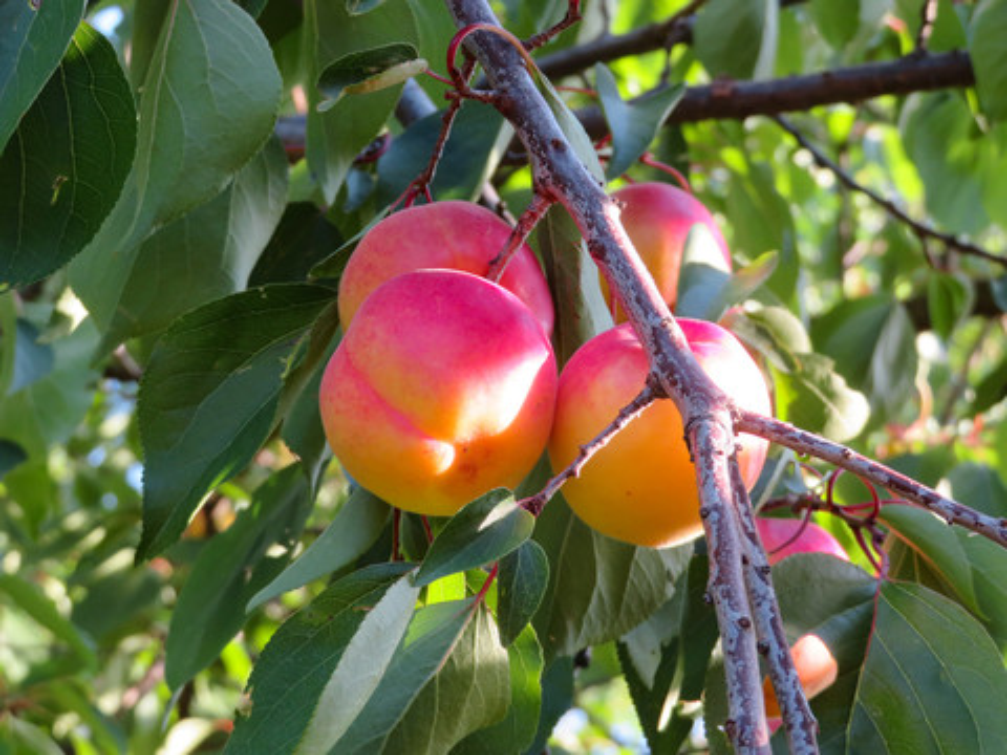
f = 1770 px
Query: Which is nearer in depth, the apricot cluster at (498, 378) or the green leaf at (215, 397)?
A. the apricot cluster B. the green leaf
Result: A
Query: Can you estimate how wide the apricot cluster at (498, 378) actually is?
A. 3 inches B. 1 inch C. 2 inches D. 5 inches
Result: A
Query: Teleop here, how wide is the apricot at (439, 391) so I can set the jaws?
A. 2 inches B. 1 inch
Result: A
